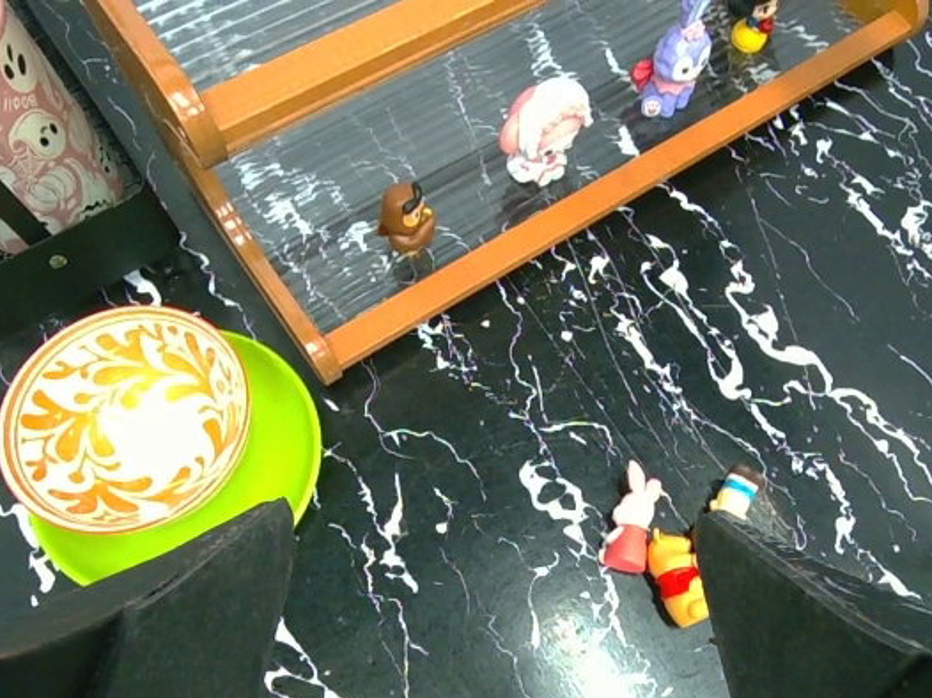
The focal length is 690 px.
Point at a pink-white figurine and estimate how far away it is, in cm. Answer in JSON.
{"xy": [550, 114], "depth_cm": 37.7}
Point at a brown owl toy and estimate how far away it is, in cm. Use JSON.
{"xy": [408, 222], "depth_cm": 37.2}
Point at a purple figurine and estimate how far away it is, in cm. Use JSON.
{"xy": [665, 78], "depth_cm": 42.0}
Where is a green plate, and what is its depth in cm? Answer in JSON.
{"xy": [279, 465], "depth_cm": 37.1}
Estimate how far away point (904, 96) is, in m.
0.49
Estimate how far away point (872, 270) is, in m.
0.44
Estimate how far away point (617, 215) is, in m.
0.45
